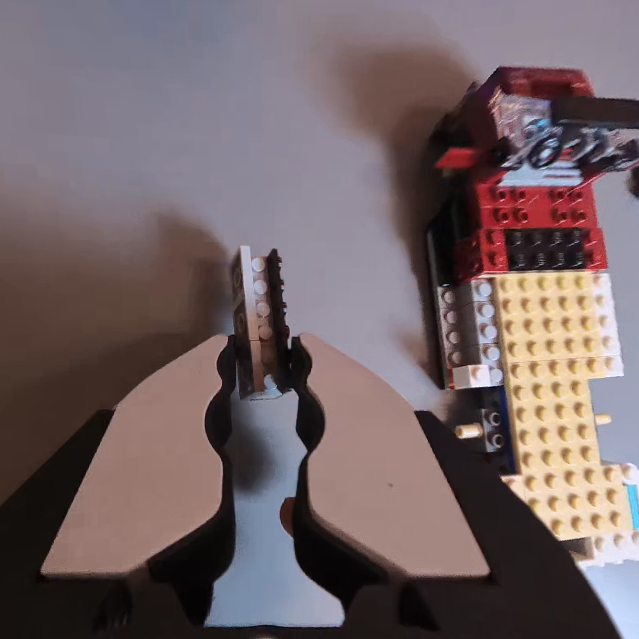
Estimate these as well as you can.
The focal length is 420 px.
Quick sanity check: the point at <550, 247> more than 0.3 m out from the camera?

No.

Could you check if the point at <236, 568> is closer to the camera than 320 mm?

Yes.

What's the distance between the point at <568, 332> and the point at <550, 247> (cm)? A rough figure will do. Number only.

3

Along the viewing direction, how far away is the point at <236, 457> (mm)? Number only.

148

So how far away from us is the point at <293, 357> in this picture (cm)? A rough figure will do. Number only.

13

